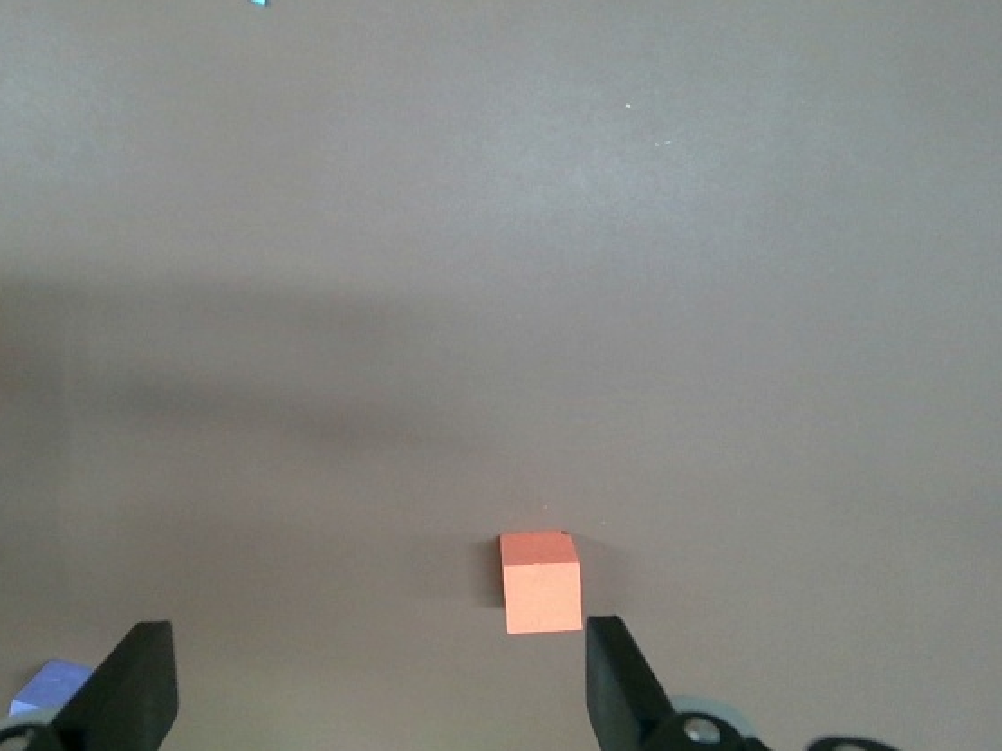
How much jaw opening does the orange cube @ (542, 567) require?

The span of the orange cube @ (542, 567) from edge to edge is 2.3 inches.

